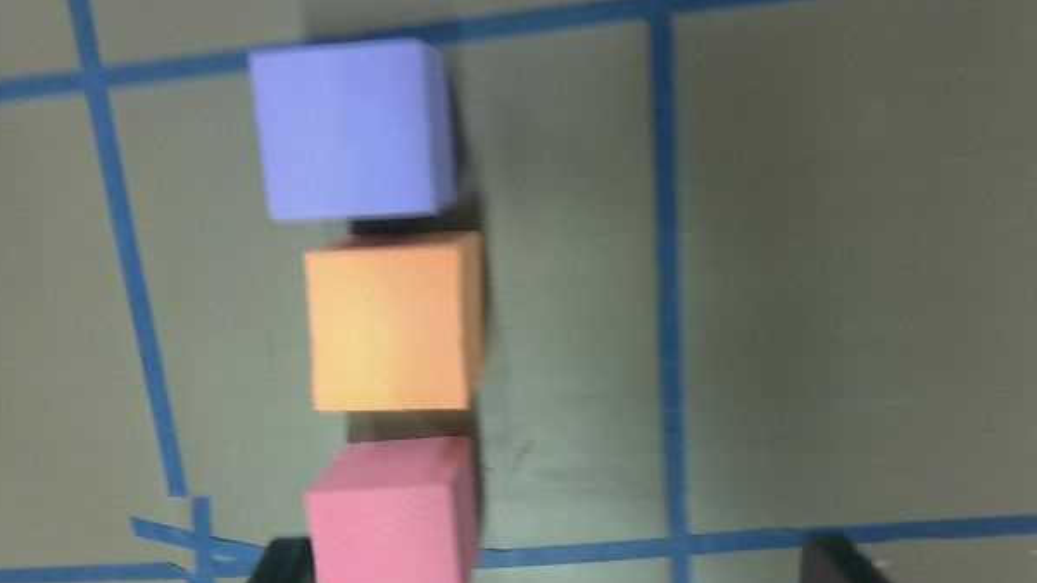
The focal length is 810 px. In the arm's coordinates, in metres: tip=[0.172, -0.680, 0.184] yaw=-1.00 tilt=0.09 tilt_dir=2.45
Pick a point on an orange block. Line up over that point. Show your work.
Orange block: pixel (394, 300)
Going straight down, the gripper lands at: (577, 328)
Error right in the image ≈ -0.069 m
Error up in the image ≈ 0.023 m
Image right, in the arm's axes = (cos(yaw), sin(yaw)) = (cos(-1.00), sin(-1.00)) = (0.540, -0.841)
Image up, in the arm's axes = (-sin(yaw), cos(yaw)) = (0.841, 0.540)
Move = error right × image right + error up × image up = -0.069 × (0.540, -0.841) + 0.023 × (0.841, 0.540) = (-0.018, 0.070) m
Target = tip + move = (0.172, -0.680) + (-0.018, 0.070) = (0.154, -0.610) m
Length of the move = √((-0.018)² + 0.070²) = 0.072 m
Lined up already (within 0.02 m)? 0.072 ≥ 0.02, so no
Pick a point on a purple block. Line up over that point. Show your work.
Purple block: pixel (352, 116)
Going straight down, the gripper lands at: (577, 328)
Error right in the image ≈ -0.080 m
Error up in the image ≈ 0.092 m
Image right, in the arm's axes = (cos(yaw), sin(yaw)) = (cos(-1.00), sin(-1.00)) = (0.540, -0.841)
Image up, in the arm's axes = (-sin(yaw), cos(yaw)) = (0.841, 0.540)
Move = error right × image right + error up × image up = -0.080 × (0.540, -0.841) + 0.092 × (0.841, 0.540) = (0.034, 0.117) m
Target = tip + move = (0.172, -0.680) + (0.034, 0.117) = (0.206, -0.563) m
Length of the move = √(0.034² + 0.117²) = 0.122 m
Lined up already (within 0.02 m)? 0.122 ≥ 0.02, so no
